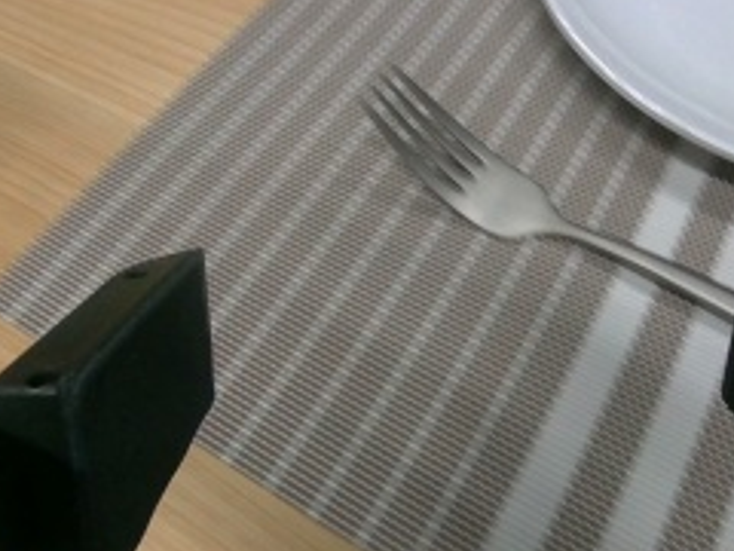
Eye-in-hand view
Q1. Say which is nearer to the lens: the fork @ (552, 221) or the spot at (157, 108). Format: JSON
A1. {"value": "fork @ (552, 221)"}

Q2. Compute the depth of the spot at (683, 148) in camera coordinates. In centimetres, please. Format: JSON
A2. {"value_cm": 19.8}

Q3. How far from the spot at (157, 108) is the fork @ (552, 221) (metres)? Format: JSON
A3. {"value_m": 0.133}

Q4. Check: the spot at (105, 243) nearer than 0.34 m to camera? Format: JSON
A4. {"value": true}

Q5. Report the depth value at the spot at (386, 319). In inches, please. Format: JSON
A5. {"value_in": 7.1}

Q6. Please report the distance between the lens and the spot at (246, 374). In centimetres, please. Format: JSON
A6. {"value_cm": 17.6}

